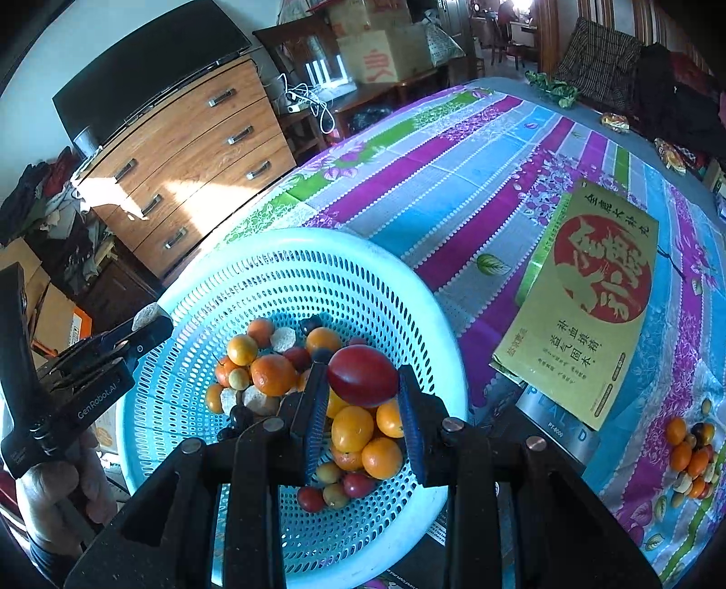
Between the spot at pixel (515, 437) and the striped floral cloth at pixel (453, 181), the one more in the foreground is the spot at pixel (515, 437).
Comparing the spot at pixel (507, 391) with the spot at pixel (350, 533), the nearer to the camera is the spot at pixel (350, 533).
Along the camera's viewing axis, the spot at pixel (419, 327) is 20.9 cm out.
